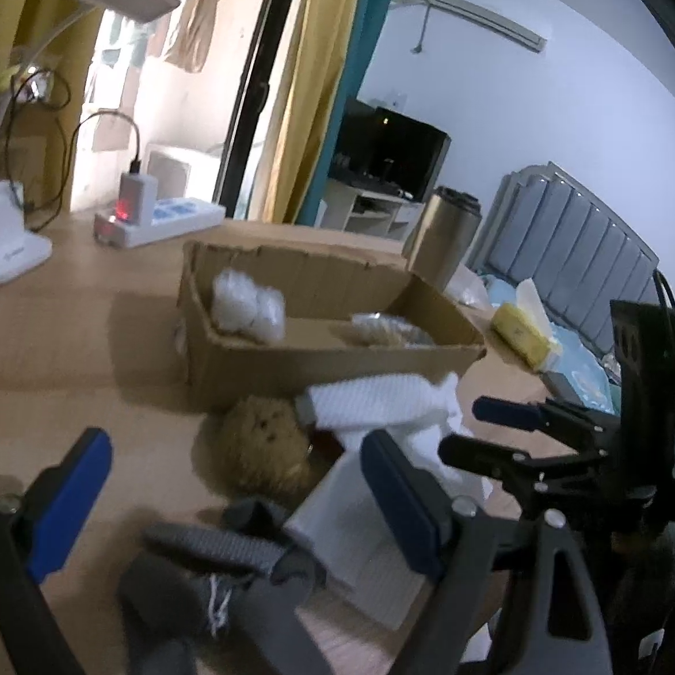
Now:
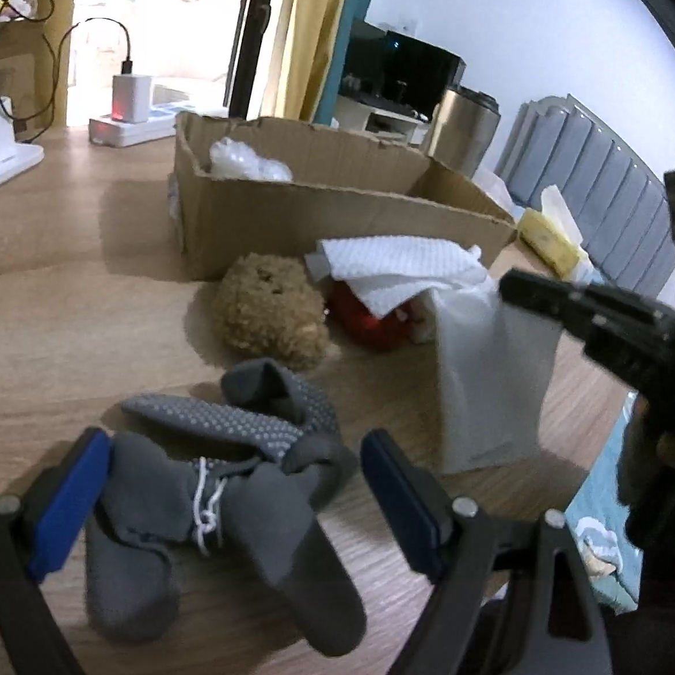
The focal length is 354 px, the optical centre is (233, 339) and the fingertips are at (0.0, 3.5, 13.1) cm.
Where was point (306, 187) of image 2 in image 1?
[297, 350]
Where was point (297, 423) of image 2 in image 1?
[281, 543]
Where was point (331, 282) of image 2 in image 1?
[315, 430]
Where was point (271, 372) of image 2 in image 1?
[261, 507]
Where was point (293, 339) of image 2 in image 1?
[281, 481]
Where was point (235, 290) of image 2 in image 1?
[236, 435]
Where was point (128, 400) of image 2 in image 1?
[147, 529]
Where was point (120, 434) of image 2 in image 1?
[143, 554]
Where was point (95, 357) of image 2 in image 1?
[116, 484]
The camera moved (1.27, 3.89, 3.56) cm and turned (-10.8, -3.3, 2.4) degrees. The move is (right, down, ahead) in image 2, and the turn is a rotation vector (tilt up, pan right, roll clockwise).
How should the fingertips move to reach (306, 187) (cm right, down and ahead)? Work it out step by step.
Match in image 1: (297, 350)
Lens distortion: too large to triangulate
Depth by eye ≈ 15.3 cm
Right of the camera ≈ 3.4 cm
Down from the camera ≈ -7.2 cm
From the fingertips = (right, down, depth) − fingertips = (3.4, -7.2, 15.3) − (0.0, 3.5, 13.1) = (3.4, -10.7, 2.2) cm
Would closing now pinch that exact spot? no
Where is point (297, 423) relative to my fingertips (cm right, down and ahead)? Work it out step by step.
Match in image 1: (281, 543)
Lens distortion: too large to triangulate
Depth by eye ≈ 12.5 cm
Right of the camera = (x − centre x) × depth / focal length = (297 − 233) × 12.5 / 354 = 2.3 cm
Down from the camera = (y − centre y) × depth / focal length = (423 − 339) × 12.5 / 354 = 3.0 cm
From the fingertips = (right, down, depth) − fingertips = (2.3, 3.0, 12.5) − (0.0, 3.5, 13.1) = (2.3, -0.5, -0.6) cm
Would closing now pinch that exact spot? maybe
